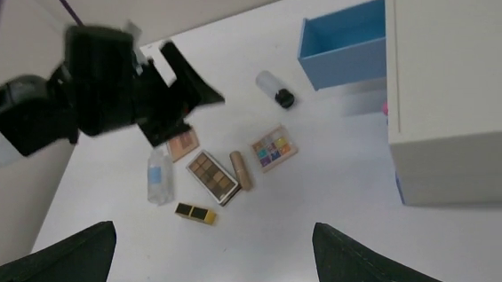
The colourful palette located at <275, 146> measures 7 centimeters across.
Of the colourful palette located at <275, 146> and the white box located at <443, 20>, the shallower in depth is the white box.
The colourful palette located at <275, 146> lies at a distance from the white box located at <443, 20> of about 30 centimeters.
